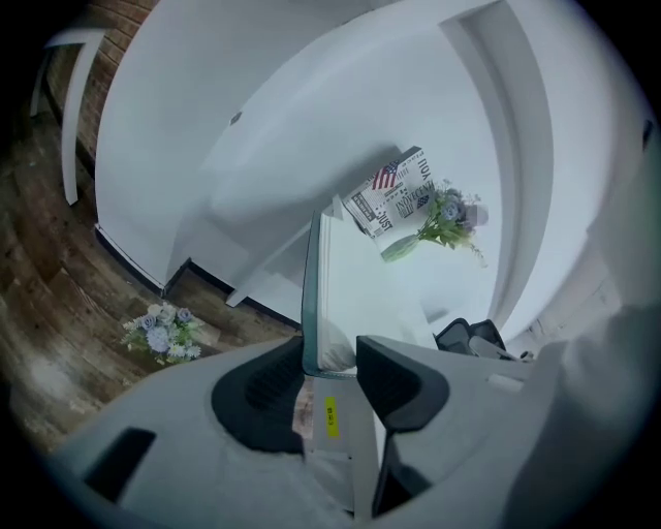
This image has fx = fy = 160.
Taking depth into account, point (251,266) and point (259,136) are 18.6 inches apart.
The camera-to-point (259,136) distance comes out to 12.7 inches.
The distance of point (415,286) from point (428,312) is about 15.0 inches.
